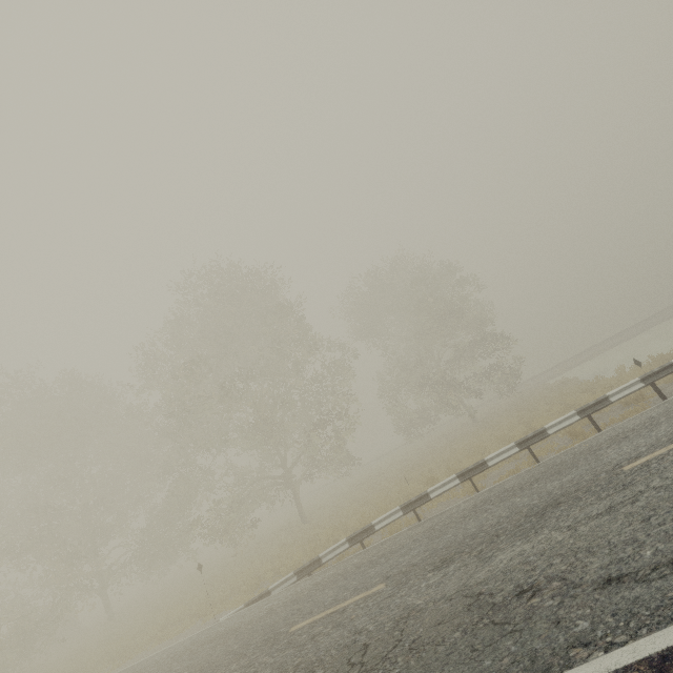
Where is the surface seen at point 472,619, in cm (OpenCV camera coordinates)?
(184, 383, 454)

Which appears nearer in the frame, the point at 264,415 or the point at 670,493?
the point at 670,493

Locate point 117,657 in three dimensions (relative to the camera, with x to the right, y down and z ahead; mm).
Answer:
(-8806, 12903, 13516)

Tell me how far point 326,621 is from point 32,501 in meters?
27.7

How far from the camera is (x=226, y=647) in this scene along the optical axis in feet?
26.1

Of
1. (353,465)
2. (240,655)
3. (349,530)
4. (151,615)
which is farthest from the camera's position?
(353,465)

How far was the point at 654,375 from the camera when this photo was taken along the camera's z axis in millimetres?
9805

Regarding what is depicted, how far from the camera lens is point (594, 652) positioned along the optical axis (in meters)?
3.29

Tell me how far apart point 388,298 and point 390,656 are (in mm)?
25964

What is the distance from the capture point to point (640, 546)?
428 cm

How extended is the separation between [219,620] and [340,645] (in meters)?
7.88

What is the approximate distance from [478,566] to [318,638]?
320cm

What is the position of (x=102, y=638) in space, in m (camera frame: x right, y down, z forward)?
(-12.71, 16.42, 18.28)

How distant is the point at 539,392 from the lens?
2542 cm

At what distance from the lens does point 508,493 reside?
27.6 ft

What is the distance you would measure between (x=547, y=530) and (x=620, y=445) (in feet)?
11.9

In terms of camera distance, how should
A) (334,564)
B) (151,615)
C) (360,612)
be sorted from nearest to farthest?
(360,612), (334,564), (151,615)

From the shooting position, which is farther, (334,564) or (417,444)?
(417,444)

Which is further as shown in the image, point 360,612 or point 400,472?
point 400,472

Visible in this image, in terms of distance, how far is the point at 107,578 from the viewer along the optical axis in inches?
894

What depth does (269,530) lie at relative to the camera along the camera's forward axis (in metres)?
27.9
